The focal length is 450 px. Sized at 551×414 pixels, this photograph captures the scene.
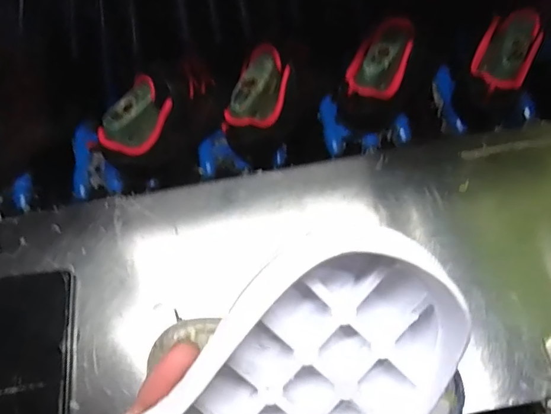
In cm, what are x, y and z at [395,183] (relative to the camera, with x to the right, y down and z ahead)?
(11.5, -2.2, 43.1)

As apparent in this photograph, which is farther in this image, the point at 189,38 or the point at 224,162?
the point at 189,38

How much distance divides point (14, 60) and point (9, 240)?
0.803 ft

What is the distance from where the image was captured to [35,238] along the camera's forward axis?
431mm

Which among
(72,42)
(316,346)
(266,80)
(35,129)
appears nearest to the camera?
(316,346)

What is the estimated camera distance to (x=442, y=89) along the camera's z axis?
0.51 m

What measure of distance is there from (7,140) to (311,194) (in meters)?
0.33

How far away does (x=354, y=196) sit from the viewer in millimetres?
430

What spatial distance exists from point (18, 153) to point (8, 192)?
0.04m

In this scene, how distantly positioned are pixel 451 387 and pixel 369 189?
18.3cm

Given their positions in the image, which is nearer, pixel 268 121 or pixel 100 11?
pixel 268 121

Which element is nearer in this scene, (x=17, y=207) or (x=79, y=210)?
(x=79, y=210)

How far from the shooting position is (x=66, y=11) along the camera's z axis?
58.0 cm

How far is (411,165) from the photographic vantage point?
442 millimetres

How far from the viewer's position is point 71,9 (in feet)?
1.91

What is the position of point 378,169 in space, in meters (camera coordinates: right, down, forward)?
(0.100, -0.036, 0.439)

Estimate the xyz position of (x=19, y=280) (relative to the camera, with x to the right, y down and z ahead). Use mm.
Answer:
(-227, 65, 398)

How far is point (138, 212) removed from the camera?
1.440 feet

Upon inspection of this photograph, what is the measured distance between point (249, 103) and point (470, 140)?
0.22 m

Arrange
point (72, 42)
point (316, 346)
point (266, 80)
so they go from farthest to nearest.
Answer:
point (72, 42)
point (266, 80)
point (316, 346)

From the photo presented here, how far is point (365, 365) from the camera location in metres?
0.14

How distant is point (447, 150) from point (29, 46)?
1.675 ft

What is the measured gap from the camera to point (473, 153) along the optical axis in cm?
44.0
